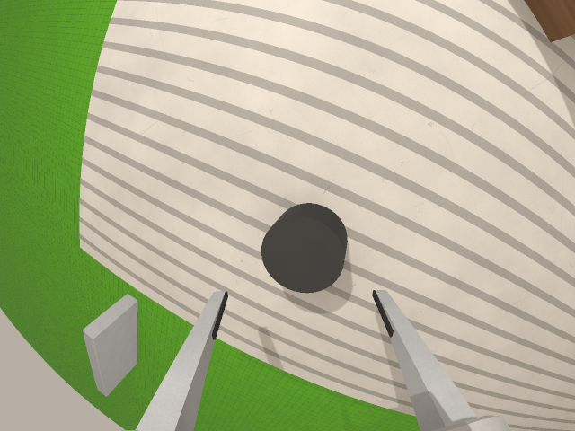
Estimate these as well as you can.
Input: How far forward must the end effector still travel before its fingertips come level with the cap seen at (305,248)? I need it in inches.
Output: 0.3 in
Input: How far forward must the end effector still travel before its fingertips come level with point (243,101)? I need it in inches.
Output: 2.0 in
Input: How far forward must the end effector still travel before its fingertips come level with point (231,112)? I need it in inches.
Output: 2.1 in
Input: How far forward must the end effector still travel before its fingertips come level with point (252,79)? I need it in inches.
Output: 2.0 in
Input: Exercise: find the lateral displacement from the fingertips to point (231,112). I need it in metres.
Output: Left by 0.047 m
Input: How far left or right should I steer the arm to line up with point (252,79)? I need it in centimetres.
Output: Left by 3.2 cm
